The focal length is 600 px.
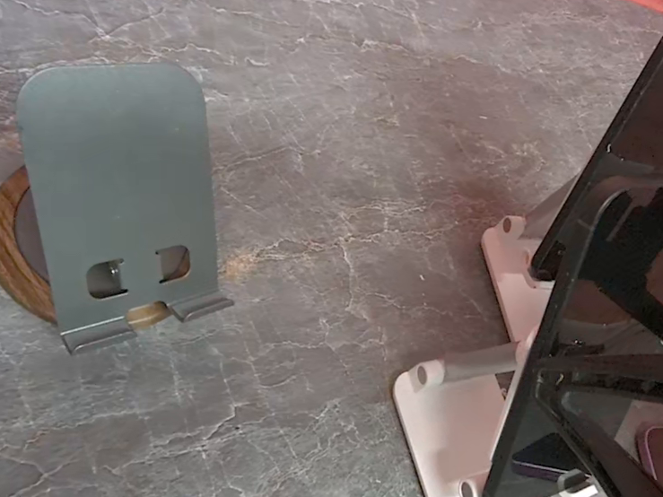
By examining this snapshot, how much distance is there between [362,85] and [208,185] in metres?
0.187

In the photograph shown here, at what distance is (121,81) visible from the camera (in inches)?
9.72

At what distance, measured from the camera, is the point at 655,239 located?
20.3 centimetres

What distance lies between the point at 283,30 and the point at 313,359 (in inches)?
8.83

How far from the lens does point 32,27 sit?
0.362 m

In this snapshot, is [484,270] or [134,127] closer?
[134,127]

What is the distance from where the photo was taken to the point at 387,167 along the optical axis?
1.308ft

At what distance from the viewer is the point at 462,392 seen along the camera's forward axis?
12.82 inches

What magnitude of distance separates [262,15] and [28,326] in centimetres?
24.8

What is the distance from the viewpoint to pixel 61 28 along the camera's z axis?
0.370 meters

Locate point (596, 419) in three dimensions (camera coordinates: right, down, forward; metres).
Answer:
(0.094, 0.057, 0.201)

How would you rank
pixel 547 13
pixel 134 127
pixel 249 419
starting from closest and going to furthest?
pixel 134 127, pixel 249 419, pixel 547 13

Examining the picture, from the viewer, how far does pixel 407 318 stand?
0.343 metres

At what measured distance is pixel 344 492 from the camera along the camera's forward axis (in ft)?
0.924

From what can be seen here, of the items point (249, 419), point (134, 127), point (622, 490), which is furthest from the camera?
point (249, 419)

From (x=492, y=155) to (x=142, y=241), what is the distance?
0.267 meters

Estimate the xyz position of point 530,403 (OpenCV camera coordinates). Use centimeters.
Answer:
(7.6, 5.5, 21.8)

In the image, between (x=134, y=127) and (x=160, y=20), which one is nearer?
(x=134, y=127)

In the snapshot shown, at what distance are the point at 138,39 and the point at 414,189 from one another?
183mm

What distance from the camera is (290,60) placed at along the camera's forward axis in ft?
1.372

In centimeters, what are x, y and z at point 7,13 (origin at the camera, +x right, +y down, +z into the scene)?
(-16.8, -11.5, 36.2)

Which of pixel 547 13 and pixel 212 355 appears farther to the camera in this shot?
pixel 547 13

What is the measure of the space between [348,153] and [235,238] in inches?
3.89
